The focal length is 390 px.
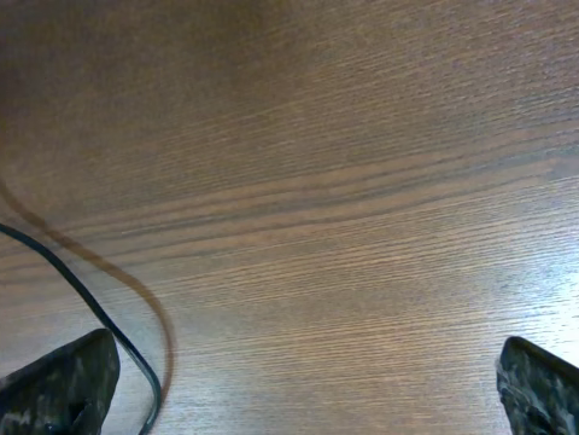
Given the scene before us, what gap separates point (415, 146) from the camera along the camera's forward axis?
0.657ft

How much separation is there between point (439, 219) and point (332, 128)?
0.075 meters

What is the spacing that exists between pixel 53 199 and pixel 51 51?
9.4 centimetres

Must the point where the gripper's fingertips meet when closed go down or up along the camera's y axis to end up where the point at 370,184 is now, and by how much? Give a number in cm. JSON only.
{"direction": "up", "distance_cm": 5.2}

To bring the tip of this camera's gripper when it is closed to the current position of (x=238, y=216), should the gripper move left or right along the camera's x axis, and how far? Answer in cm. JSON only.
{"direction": "left", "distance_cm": 3.6}

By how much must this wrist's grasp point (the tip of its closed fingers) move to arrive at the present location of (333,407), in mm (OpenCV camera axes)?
(24, 89, 159)

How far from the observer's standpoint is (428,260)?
0.213 meters

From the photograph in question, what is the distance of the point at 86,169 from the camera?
25.7cm

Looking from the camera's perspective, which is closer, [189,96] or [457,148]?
[457,148]

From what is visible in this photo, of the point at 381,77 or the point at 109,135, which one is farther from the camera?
the point at 109,135

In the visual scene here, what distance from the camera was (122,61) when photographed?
0.232 metres

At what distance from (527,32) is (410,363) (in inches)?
7.36

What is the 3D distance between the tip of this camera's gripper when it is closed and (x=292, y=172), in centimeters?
14.0

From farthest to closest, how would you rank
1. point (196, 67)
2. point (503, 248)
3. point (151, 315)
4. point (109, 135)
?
point (151, 315)
point (109, 135)
point (196, 67)
point (503, 248)

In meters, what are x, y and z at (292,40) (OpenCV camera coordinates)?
(0.002, -0.092, 0.204)

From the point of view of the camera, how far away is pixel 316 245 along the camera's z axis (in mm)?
228

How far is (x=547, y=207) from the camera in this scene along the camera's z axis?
19.1 centimetres

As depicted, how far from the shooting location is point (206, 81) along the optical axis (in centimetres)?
22.2

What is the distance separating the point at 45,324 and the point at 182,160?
0.576 feet

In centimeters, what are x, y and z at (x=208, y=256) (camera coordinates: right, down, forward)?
(-5.1, 2.5, 24.9)

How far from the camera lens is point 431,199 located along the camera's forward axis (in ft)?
0.672

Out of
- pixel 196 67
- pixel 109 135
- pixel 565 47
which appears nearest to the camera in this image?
pixel 565 47

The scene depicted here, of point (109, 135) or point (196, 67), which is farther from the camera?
point (109, 135)

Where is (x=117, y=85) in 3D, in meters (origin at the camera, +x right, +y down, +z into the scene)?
(-0.102, -0.078, 0.237)

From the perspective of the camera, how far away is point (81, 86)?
0.243 metres

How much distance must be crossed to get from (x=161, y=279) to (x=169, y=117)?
0.105 metres

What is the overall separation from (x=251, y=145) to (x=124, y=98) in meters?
0.083
